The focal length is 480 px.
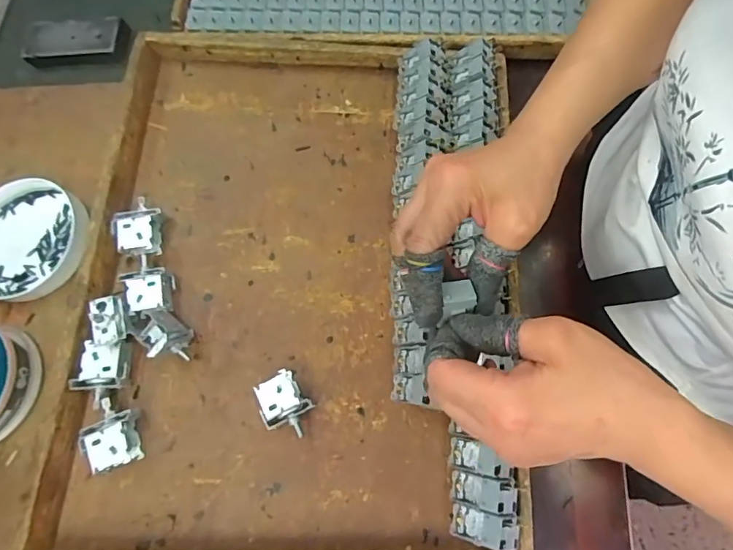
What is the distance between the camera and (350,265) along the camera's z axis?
0.47 m

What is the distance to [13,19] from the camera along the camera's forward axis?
2.066 ft

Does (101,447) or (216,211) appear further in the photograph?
(216,211)

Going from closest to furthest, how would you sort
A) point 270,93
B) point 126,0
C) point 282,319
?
1. point 282,319
2. point 270,93
3. point 126,0

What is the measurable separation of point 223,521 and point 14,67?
23.12 inches

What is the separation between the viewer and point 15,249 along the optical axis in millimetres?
526

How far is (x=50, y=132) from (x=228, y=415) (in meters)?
0.37

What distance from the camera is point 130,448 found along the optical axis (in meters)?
0.43

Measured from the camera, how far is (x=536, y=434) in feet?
0.77

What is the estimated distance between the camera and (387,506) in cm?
41.7

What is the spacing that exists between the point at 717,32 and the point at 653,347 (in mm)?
233

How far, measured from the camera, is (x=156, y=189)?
502mm

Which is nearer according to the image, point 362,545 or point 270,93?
point 362,545

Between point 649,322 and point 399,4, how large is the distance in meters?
0.45

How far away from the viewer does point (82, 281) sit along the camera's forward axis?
1.481 ft

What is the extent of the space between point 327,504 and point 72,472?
0.21 metres

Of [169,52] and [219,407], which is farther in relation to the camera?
[169,52]

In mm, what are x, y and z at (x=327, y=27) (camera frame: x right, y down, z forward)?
(-42, -288, 548)

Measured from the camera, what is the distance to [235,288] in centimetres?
47.4

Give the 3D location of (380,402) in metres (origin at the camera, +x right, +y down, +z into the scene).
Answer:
(0.016, 0.113, 0.436)

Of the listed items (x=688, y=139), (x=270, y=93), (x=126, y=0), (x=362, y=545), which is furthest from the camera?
(x=126, y=0)

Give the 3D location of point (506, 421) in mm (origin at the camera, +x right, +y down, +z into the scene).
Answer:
(72, 73, 237)

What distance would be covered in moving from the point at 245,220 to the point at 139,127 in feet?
0.48
